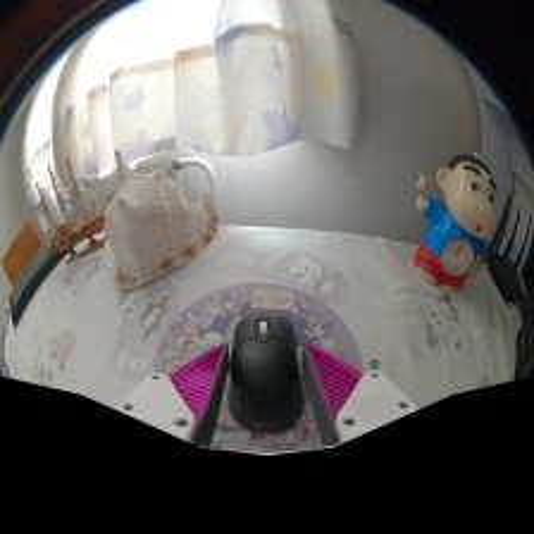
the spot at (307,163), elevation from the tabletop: 5.3 centimeters
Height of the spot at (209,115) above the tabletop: 20.4 centimeters
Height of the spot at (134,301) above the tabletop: 0.0 centimeters
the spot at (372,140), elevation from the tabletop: 15.2 centimeters
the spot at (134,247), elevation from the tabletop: 6.9 centimeters
